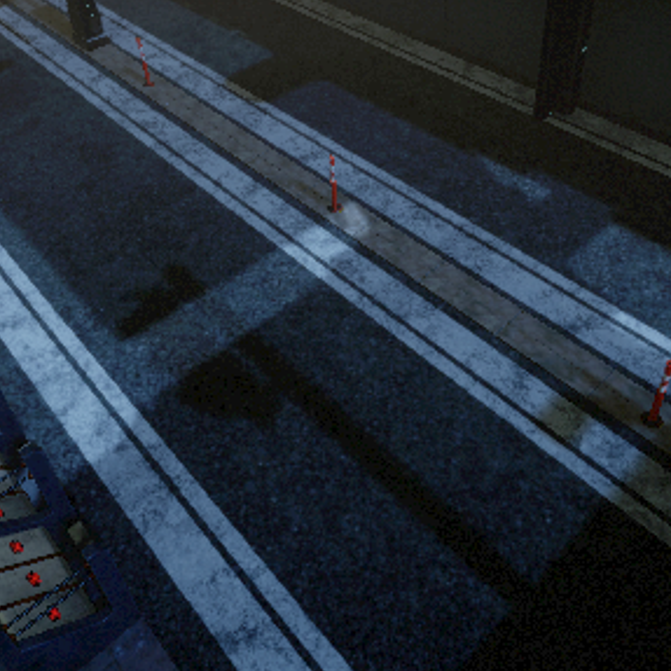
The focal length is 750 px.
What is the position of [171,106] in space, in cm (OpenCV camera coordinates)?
(-295, -413, 1288)

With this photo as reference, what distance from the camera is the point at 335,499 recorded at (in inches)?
310

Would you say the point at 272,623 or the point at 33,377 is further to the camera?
the point at 33,377

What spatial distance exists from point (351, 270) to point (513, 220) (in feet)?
7.98

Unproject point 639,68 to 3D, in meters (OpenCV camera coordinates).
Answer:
(4.71, -4.13, 11.04)

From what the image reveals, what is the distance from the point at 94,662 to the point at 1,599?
990 mm

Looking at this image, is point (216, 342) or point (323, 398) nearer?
point (323, 398)

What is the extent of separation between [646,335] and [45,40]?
42.9ft

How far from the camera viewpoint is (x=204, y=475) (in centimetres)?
812

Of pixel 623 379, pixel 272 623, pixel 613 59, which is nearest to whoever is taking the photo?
pixel 272 623

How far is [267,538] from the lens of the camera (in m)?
7.65

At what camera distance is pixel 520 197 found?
10714 millimetres

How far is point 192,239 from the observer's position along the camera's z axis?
414 inches

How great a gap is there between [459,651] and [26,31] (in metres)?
14.7

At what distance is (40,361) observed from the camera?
9.23 m

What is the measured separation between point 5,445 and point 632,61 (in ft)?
33.1

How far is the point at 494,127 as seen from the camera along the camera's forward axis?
39.1ft

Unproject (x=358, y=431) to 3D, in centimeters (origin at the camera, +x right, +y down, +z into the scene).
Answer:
(24, 95, 835)

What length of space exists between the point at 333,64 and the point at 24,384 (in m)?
8.16

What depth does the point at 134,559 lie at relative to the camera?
24.9 ft

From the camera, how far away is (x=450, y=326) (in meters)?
9.25

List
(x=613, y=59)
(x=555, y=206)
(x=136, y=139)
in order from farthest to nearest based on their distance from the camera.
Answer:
(x=136, y=139) → (x=613, y=59) → (x=555, y=206)

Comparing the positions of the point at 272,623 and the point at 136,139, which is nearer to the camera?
the point at 272,623
